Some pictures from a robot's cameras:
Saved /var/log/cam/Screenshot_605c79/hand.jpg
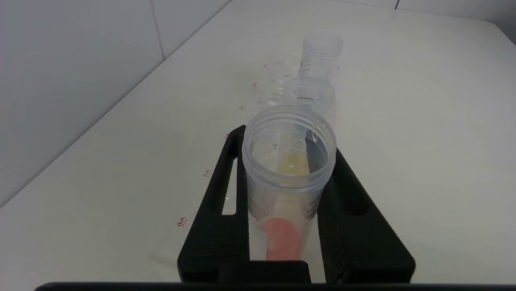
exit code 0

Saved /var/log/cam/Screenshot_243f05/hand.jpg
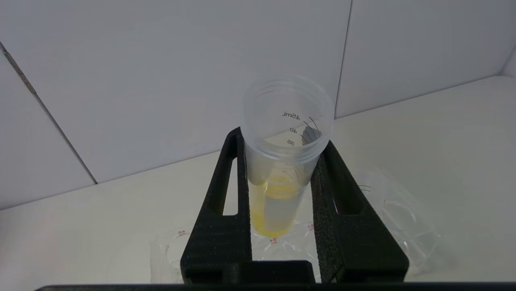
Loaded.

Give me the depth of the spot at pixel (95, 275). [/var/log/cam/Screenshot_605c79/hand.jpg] Approximately 192 mm
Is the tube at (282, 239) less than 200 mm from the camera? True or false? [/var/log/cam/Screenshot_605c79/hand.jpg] True
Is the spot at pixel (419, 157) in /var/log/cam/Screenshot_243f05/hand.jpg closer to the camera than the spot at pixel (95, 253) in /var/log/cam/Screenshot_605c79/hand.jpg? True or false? False
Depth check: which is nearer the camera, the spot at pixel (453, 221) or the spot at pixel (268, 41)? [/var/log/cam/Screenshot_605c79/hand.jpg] The spot at pixel (453, 221)
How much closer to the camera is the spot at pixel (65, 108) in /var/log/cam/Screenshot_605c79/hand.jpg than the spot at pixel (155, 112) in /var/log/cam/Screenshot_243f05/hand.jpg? 83 mm
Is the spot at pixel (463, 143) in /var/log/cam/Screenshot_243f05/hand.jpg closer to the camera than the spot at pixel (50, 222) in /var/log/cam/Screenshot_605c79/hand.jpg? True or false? False
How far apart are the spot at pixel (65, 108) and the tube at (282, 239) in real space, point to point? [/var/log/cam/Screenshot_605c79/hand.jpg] Approximately 265 mm
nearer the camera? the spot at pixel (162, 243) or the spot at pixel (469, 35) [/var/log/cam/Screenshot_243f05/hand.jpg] The spot at pixel (162, 243)
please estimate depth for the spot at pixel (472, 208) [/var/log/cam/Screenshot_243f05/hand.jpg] Approximately 308 mm
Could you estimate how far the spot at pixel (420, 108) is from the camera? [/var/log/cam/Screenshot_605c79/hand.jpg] Approximately 351 mm
